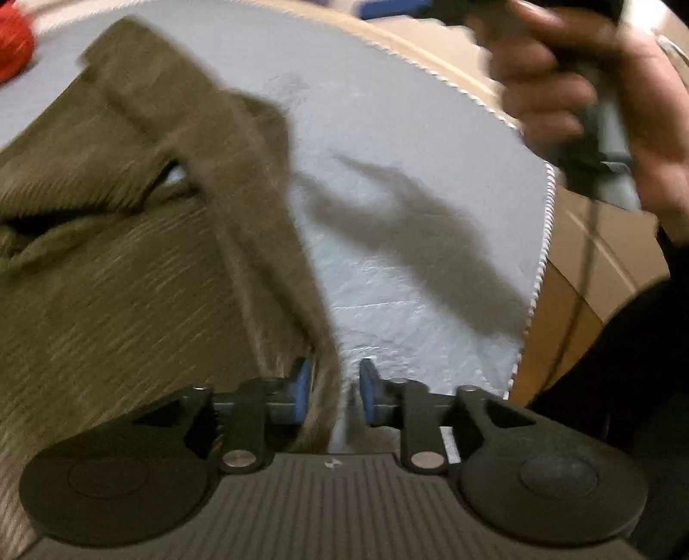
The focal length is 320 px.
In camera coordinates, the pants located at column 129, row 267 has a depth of 17.3 centimeters.
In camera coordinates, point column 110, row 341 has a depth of 14.6 centimeters.
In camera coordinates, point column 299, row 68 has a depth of 47.5 centimeters.
